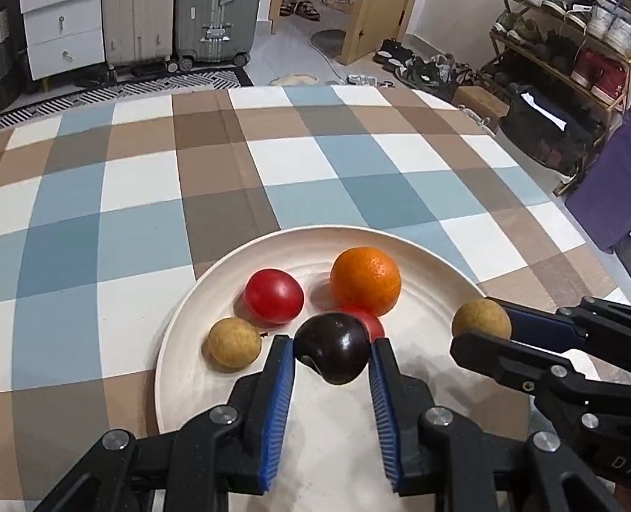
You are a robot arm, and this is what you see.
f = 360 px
Q1. I'd like to know the distance between the cream plate at column 190, row 355 and the point at column 40, row 112. [cm] A rough figure will do.
A1. 170 cm

Q2. distance the checked tablecloth at column 50, row 238 and the point at column 489, row 39
[cm] A rough figure will do.
A2. 238 cm

Q3. So is the checked tablecloth at column 50, row 238 further from the camera than 10 cm, would you say?
A3. yep

Q4. In this picture, how far from the camera is the point at column 142, row 246, in cm? A rough figure will do.
A4. 25 cm

Q5. nearer the camera? the glossy dark purple plum at column 331, row 348 or the cream plate at column 190, row 355
A5. the glossy dark purple plum

Q6. What's the camera depth reading for the point at column 63, row 388, in cm? A rough figure will do.
A6. 17 cm

Q7. Depth of the point at column 462, row 114 from the viewer, in cm? A rough figure will do.
A7. 51 cm

